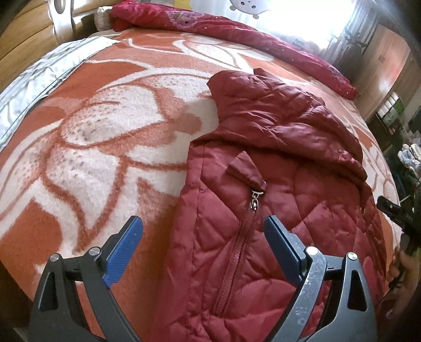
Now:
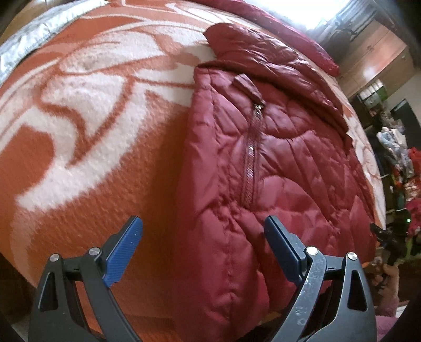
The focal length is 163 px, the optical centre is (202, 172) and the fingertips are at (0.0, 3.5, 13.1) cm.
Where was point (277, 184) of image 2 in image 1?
[258, 289]
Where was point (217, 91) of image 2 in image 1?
[208, 187]
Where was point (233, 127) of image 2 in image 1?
[216, 239]
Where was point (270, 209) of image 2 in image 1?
[239, 317]
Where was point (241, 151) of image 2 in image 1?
[222, 262]
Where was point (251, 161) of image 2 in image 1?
[233, 271]
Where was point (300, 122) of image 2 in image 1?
[307, 200]
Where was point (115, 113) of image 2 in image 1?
[108, 208]
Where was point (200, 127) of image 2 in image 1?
[176, 251]
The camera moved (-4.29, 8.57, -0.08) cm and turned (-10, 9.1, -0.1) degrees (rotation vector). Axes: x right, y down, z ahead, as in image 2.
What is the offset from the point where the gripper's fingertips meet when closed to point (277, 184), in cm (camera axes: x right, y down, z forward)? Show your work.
Same point in image 1: (258, 289)
Lens distortion: too large to triangulate
Estimated depth ≈ 15.6 cm
Right of the camera ≈ 7.8 cm
Down from the camera ≈ 1.3 cm
Offset = (right, down, depth) − fingertips = (7.8, 1.3, 15.6) − (0.0, 3.5, 13.1) = (7.8, -2.2, 2.5) cm
Between the fingers? no
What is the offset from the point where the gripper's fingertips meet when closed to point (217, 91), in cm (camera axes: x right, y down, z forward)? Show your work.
Same point in image 1: (208, 187)
Lens distortion: too large to triangulate
Estimated depth ≈ 18.4 cm
Right of the camera ≈ 1.9 cm
Down from the camera ≈ -9.9 cm
Offset = (right, down, depth) − fingertips = (1.9, -9.9, 18.4) − (0.0, 3.5, 13.1) = (1.9, -13.4, 5.3) cm
Between the fingers? no
